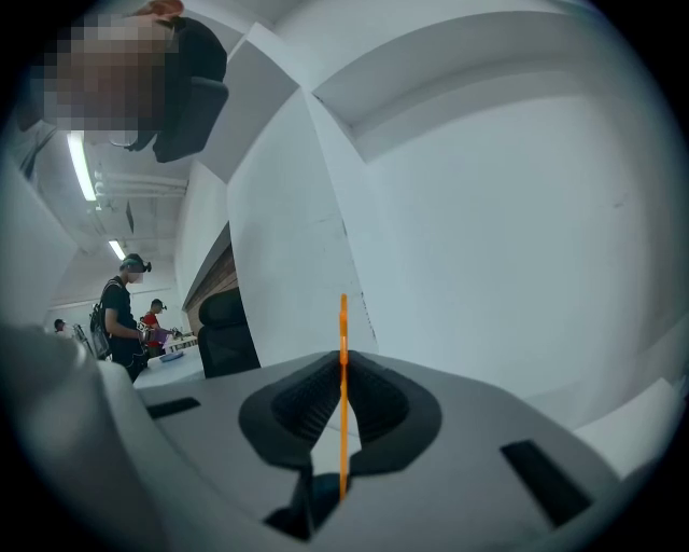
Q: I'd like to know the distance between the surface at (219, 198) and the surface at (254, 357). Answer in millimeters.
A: about 752 mm
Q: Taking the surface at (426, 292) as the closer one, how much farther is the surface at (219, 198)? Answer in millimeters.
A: about 332 mm
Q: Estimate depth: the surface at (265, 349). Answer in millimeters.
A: about 379 mm
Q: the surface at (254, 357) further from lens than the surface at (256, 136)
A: yes
